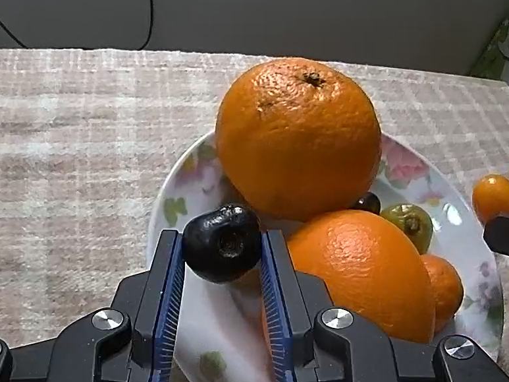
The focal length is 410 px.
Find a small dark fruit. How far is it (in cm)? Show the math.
Pixel: (224, 239)
Opposite edges: (210, 212), (237, 278)
Span in the image = sqrt((237 - 210)^2 + (278 - 212)^2) = 71 px
Physical span ≈ 2.1 cm
Distance from the camera = focal length * physical span / span in the image = 410 * 2.1 / 71 = 12.1 cm
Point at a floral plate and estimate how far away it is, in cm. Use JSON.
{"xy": [220, 350], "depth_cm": 13.5}
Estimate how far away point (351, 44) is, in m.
0.690
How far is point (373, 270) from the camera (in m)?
0.121
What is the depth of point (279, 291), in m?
0.092
